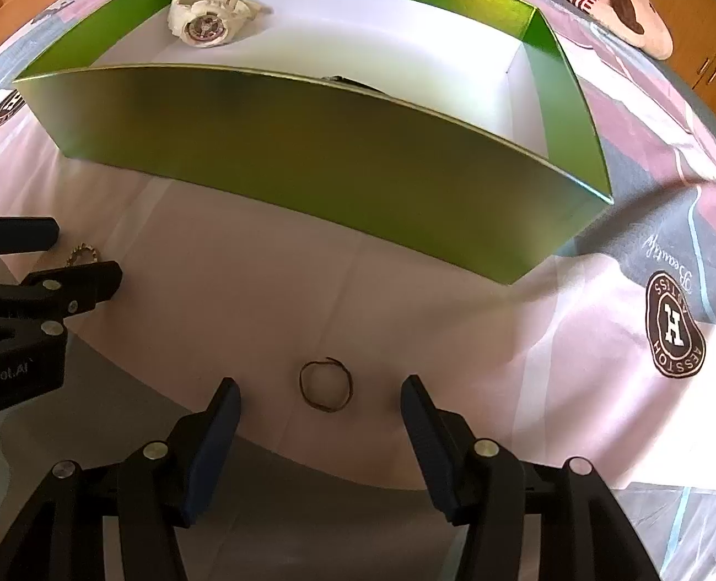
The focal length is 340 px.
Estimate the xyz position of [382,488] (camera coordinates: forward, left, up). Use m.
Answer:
(0.113, -0.011, -0.075)

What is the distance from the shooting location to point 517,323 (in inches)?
5.61

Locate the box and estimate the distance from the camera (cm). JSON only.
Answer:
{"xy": [328, 159], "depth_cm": 11.1}

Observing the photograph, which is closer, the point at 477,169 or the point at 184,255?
the point at 477,169

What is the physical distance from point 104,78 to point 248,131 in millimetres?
68

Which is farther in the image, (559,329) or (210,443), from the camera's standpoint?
(559,329)

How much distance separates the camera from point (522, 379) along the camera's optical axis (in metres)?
0.136

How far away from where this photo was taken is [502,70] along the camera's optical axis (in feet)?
0.729

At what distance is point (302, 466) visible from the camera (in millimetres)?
113

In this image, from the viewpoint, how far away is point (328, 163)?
114mm

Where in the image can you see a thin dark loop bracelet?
(326, 384)

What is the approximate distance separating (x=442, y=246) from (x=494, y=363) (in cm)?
5.5

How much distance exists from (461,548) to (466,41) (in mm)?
326

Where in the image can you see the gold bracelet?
(82, 255)

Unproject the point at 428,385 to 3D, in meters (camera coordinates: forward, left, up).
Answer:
(0.130, -0.028, -0.038)

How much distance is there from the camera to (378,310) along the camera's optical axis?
0.454ft

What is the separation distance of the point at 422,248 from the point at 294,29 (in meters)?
0.218

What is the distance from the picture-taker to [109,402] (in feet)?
0.354

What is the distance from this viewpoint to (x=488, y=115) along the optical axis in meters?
0.196

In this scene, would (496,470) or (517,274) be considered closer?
(496,470)
